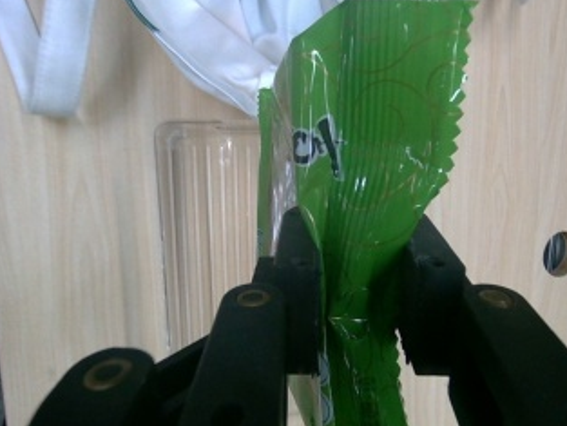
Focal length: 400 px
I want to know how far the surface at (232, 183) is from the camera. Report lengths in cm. around 32.0 cm
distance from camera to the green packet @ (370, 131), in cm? around 6.1 cm
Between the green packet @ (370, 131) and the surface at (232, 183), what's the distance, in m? around 0.265 m
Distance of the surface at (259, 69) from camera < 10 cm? no
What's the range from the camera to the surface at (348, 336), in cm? around 7.2 cm
